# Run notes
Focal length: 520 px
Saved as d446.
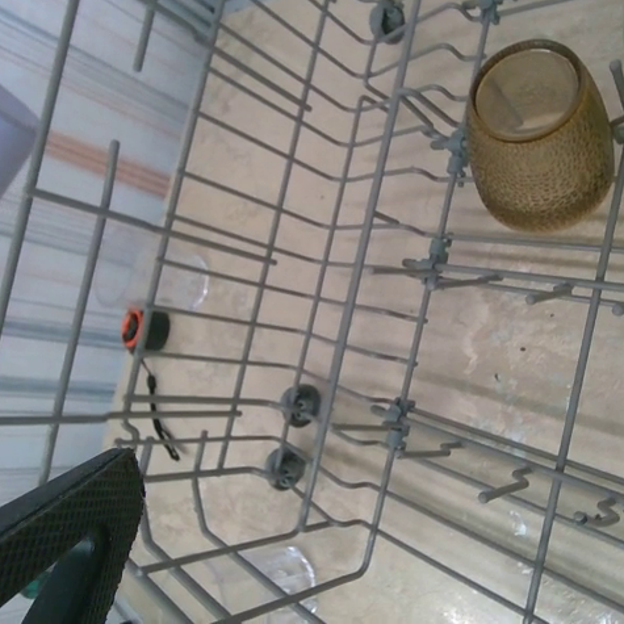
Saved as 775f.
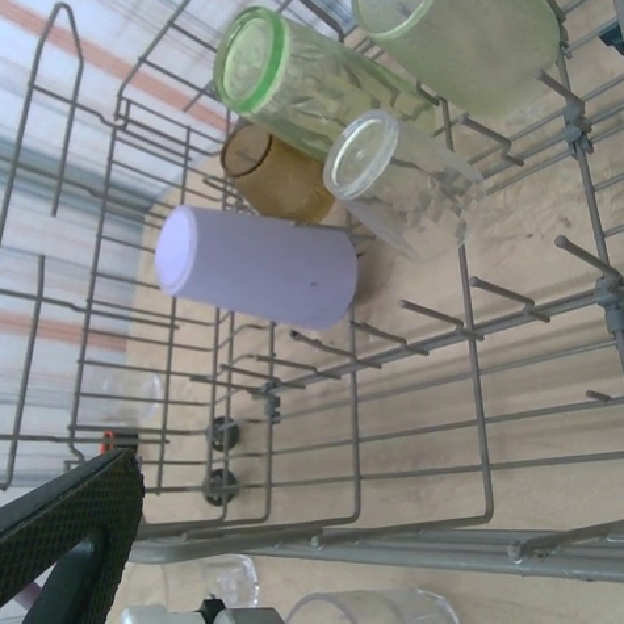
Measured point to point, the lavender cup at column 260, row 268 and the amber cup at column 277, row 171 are 8.8 centimeters apart.
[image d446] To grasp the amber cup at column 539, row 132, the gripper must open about 6.4 centimeters.
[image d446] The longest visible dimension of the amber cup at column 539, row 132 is 9.3 centimeters.
